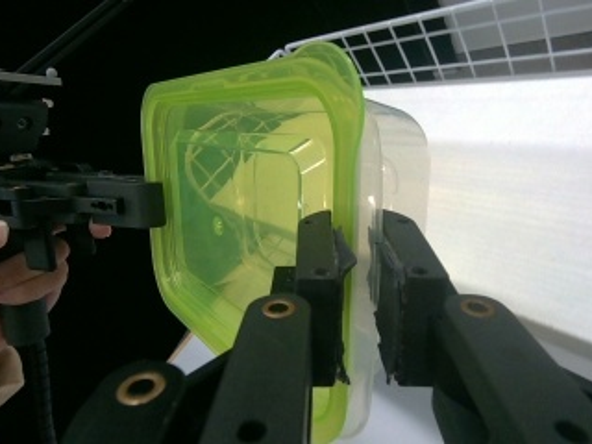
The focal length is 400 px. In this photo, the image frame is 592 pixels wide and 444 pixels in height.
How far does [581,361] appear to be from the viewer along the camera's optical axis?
288 mm

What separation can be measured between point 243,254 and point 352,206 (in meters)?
0.120

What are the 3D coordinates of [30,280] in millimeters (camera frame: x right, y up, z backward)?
(-158, -35, -249)

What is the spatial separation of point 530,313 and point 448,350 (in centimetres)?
32.4

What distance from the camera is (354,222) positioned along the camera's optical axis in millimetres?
96

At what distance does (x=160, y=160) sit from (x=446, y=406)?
0.194 metres

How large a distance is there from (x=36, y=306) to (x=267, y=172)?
0.599 ft

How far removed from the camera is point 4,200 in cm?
20.7

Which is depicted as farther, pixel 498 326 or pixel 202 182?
pixel 202 182

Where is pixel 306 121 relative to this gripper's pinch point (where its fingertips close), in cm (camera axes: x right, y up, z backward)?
(-1.1, 4.9, -5.8)

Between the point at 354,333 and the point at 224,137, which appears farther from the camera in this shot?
the point at 224,137

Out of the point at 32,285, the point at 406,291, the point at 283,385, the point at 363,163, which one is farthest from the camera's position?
the point at 32,285

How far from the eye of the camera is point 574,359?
11.46 inches

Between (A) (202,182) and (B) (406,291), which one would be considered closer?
(B) (406,291)

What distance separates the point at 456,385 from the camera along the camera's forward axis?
2.53 inches

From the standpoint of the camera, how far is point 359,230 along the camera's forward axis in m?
0.097

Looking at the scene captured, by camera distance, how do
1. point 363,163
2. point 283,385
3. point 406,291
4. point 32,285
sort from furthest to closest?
point 32,285 > point 363,163 > point 406,291 > point 283,385

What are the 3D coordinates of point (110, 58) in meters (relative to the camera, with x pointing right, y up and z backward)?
(-0.432, 0.383, -0.960)

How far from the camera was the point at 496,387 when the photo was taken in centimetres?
4.9

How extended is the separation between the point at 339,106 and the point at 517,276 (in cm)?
31.3

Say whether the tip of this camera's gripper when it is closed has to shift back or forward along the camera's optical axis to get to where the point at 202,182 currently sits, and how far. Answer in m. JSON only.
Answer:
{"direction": "forward", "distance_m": 0.102}

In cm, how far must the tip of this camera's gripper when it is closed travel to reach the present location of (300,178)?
7.1

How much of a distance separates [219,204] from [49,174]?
4.24 inches

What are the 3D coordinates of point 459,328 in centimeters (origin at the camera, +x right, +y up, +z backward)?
(2.5, -1.7, -6.1)

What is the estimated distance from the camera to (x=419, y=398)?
34.8cm

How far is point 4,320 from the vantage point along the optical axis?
0.843 ft

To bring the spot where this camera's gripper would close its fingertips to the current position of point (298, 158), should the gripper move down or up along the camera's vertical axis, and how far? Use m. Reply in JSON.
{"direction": "up", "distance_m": 0.034}
